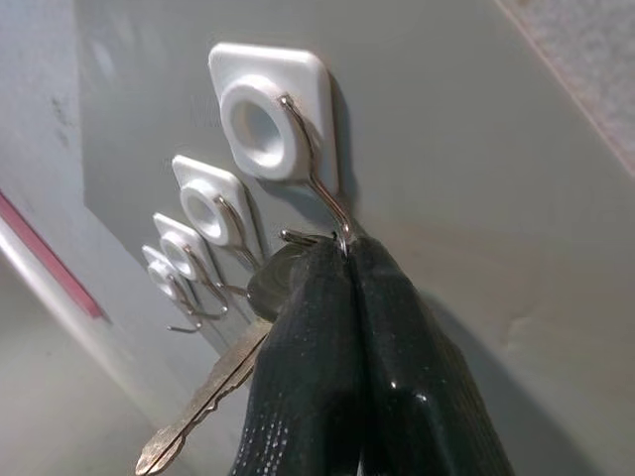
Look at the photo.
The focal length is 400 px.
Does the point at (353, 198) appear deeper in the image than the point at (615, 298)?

yes

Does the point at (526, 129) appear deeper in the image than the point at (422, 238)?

no

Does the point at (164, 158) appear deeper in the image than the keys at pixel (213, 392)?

yes

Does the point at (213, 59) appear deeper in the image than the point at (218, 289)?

no

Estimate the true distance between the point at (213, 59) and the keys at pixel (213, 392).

0.093m

